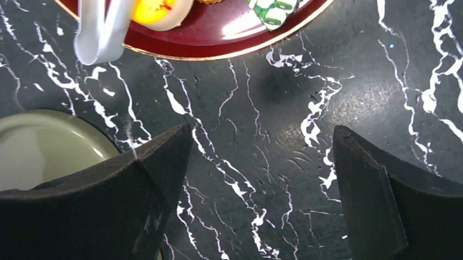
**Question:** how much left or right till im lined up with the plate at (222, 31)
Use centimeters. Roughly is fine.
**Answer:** Estimate: 4 centimeters left.

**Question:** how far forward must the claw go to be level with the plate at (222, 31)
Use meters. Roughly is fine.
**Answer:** Approx. 0.12 meters.

